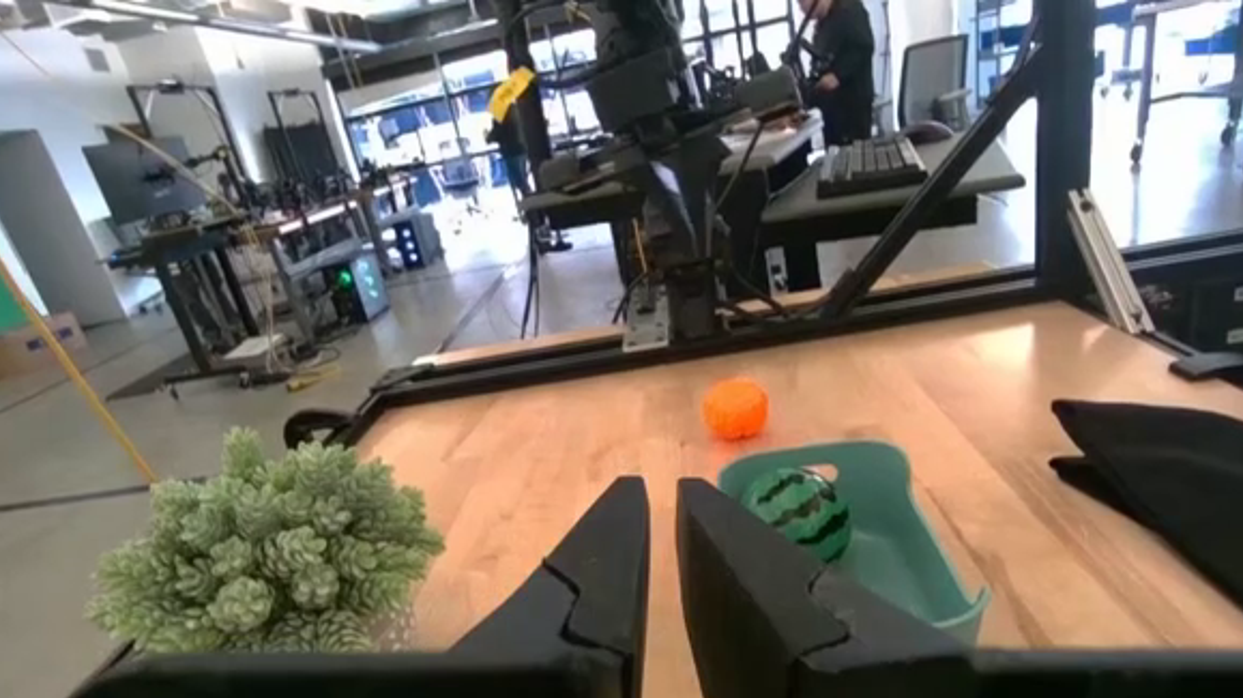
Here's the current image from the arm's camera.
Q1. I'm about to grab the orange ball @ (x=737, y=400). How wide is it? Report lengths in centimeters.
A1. 4.9 cm

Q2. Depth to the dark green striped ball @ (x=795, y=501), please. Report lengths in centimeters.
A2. 34.8 cm

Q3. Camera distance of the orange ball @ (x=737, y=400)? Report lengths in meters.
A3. 0.537 m

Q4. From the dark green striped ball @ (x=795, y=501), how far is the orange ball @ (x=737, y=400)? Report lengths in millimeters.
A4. 196 mm

